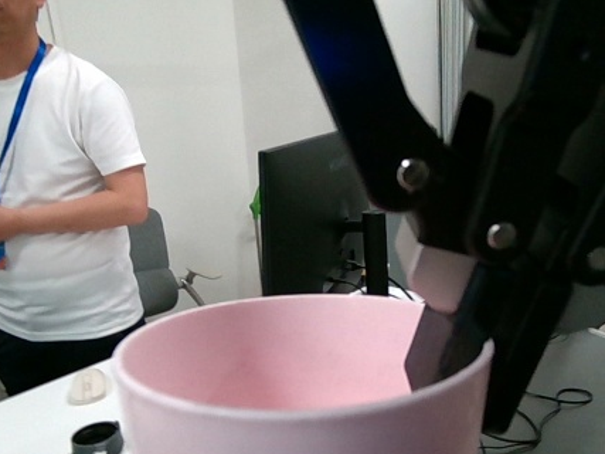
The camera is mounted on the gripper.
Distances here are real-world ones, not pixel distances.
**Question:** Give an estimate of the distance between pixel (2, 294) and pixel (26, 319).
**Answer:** roughly 75 millimetres

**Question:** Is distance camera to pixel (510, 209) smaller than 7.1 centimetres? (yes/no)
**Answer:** no

